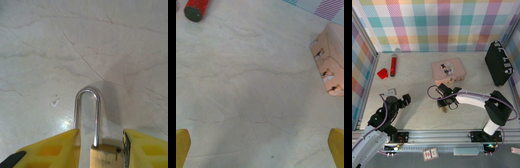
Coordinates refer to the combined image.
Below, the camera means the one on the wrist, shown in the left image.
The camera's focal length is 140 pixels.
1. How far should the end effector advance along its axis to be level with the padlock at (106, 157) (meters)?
0.011 meters
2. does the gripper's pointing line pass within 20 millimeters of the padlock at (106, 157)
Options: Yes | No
No
